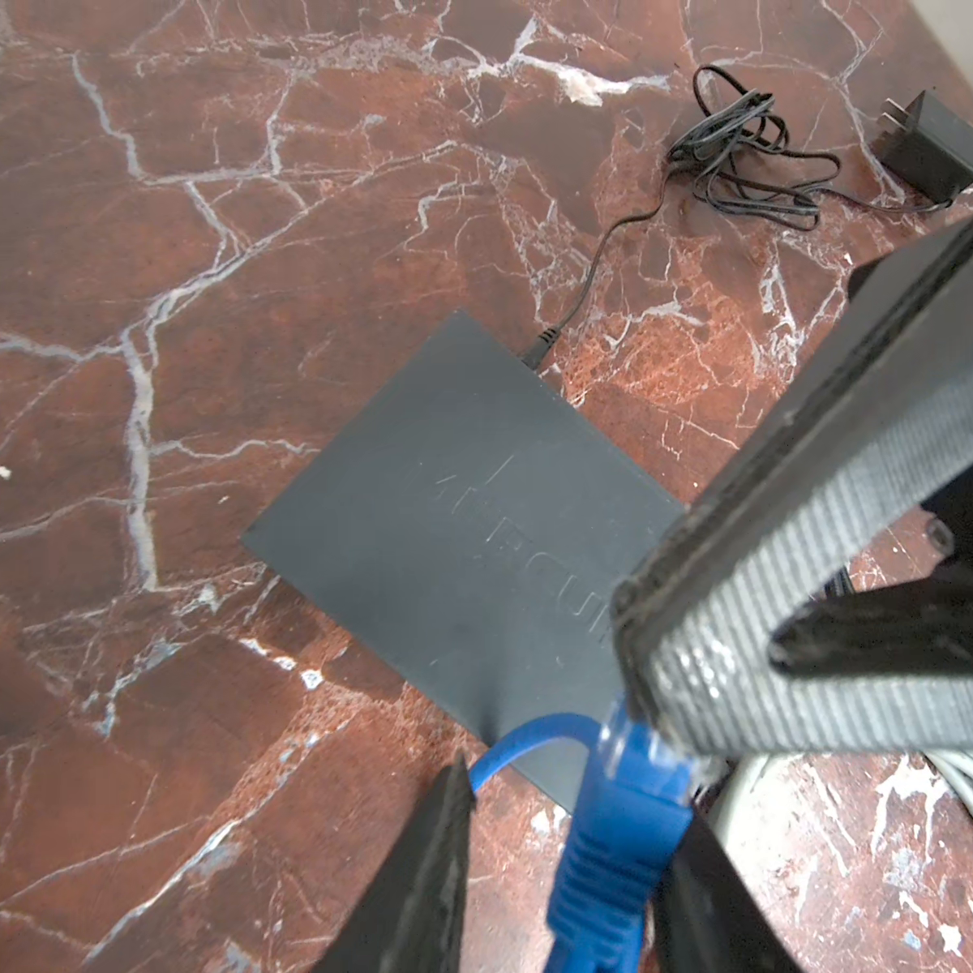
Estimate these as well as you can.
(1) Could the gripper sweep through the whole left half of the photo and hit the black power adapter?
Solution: No.
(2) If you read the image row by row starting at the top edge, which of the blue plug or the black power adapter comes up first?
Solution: The black power adapter.
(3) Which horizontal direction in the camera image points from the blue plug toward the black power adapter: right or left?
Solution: Right.
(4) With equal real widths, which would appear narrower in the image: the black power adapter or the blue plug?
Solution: The black power adapter.
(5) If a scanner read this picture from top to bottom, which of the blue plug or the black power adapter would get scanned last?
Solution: The blue plug.
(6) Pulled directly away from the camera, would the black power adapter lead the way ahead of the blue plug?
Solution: Yes.
